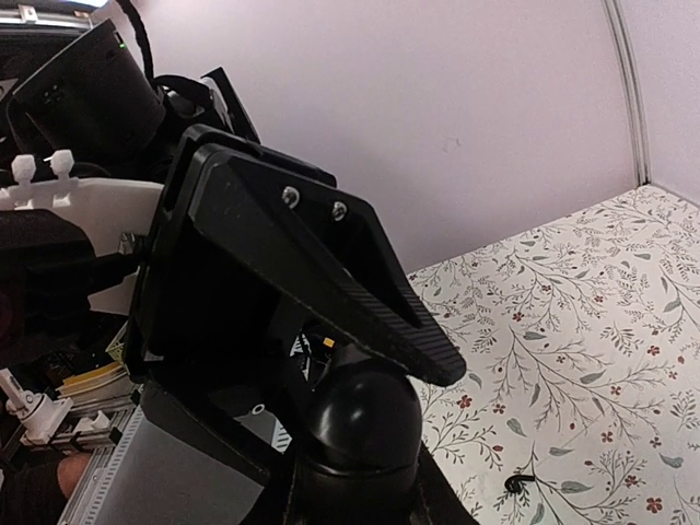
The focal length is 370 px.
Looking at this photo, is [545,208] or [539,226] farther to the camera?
[545,208]

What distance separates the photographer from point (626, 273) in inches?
18.31

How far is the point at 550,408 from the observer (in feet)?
1.159

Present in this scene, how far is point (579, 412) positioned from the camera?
1.083 ft

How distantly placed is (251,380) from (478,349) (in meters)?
0.416

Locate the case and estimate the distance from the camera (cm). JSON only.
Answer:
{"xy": [362, 421], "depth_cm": 6.4}

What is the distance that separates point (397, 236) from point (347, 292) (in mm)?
695

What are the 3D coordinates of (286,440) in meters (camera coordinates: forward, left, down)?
(0.467, 0.090, 0.246)

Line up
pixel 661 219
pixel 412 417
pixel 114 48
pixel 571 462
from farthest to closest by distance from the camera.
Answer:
1. pixel 661 219
2. pixel 571 462
3. pixel 114 48
4. pixel 412 417

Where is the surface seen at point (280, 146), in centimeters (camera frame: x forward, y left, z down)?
(68.3, 13.6, -22.0)

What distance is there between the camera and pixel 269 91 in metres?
0.635

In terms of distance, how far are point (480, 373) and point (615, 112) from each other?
65.2cm

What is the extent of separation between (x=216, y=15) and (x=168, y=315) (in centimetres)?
68.1

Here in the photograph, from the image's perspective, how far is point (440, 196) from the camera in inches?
28.66

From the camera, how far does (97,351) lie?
1.200 meters

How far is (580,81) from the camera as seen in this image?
0.609 meters

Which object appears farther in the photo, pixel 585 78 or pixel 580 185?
pixel 580 185

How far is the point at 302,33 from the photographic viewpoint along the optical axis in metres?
0.585
